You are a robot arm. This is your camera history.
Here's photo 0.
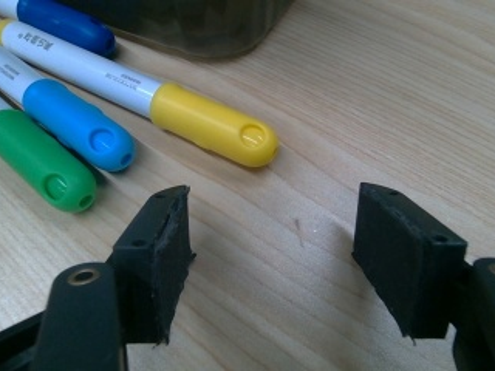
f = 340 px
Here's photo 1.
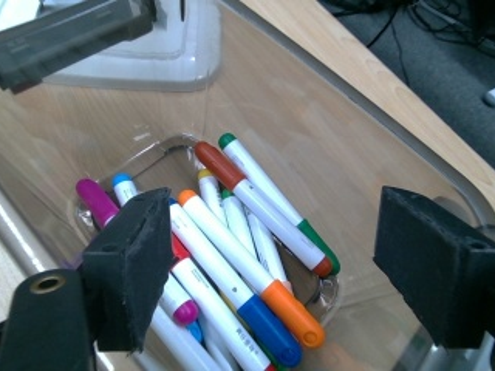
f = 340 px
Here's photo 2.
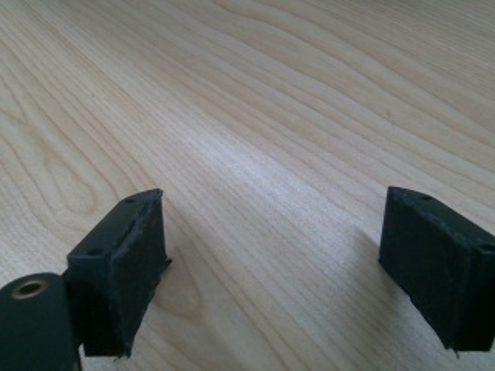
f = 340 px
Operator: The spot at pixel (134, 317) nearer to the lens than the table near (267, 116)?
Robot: yes
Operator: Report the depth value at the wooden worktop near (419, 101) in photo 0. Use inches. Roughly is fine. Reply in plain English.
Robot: 6 in, roughly.
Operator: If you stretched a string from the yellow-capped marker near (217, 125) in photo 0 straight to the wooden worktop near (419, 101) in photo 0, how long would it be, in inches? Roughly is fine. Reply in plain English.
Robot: Around 3 in, point to point.
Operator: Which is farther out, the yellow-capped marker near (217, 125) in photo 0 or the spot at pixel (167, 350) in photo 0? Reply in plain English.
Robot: Farther: the yellow-capped marker near (217, 125) in photo 0
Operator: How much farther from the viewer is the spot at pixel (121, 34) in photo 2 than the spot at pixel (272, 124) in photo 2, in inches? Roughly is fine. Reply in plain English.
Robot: Around 1 in, I think.
